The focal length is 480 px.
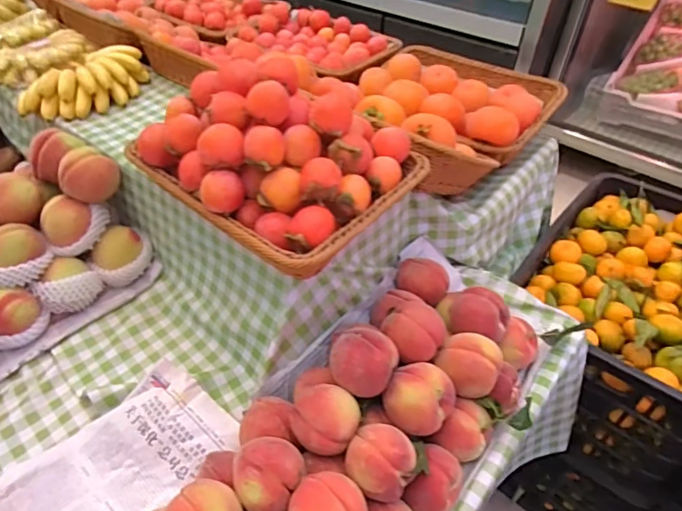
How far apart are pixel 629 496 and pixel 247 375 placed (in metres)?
0.64

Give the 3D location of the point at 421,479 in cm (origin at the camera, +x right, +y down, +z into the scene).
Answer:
(7.8, 22.1, 48.2)

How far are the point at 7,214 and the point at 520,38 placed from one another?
4.395 ft

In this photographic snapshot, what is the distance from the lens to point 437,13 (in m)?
1.51

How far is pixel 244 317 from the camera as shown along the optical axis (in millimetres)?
608

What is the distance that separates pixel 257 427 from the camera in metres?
0.49

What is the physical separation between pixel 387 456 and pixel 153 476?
271 mm

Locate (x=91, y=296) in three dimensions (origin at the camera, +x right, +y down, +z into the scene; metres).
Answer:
(-0.350, 0.057, 0.658)

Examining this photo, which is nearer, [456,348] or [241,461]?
[241,461]

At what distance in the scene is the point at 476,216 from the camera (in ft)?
2.28

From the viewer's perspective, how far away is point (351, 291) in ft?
1.95

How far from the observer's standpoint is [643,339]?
0.71m

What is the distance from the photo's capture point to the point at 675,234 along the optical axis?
2.886ft

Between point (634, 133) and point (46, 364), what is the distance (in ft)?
5.55

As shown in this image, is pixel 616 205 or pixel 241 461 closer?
pixel 241 461

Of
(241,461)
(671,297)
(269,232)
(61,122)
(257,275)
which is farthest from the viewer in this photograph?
(671,297)

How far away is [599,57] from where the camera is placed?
69.42 inches

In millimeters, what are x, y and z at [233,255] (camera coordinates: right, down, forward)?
(-136, 0, 601)

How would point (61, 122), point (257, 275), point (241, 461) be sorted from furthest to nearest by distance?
point (61, 122), point (257, 275), point (241, 461)

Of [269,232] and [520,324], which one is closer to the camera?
[269,232]

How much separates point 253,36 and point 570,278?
724 millimetres

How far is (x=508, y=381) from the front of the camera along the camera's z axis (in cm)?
56.6

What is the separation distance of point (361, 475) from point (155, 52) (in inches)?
28.31
